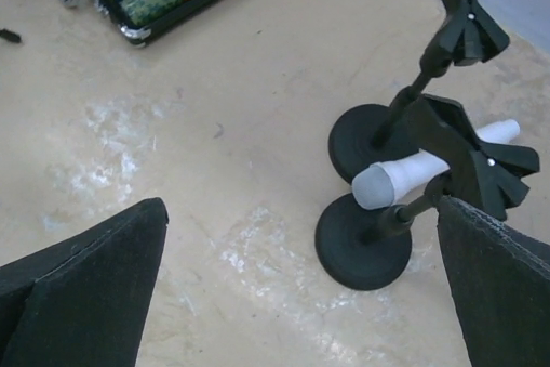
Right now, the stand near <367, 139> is 41.9 cm from the gripper tips.
